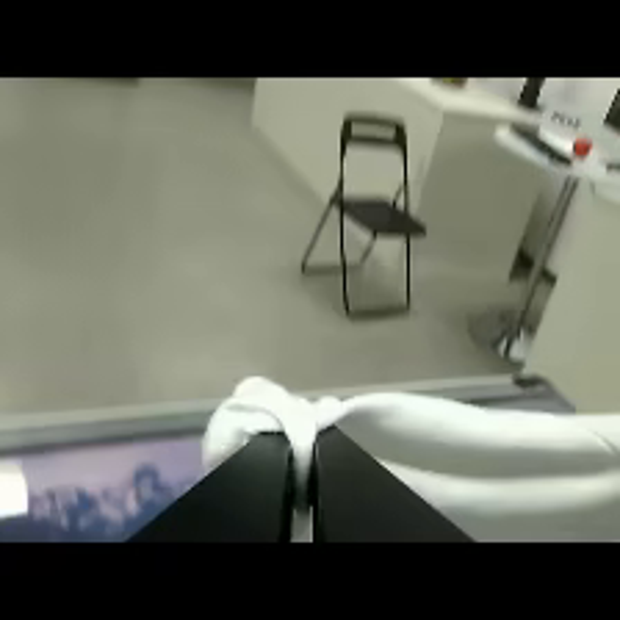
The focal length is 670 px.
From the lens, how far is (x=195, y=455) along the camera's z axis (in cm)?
107.9
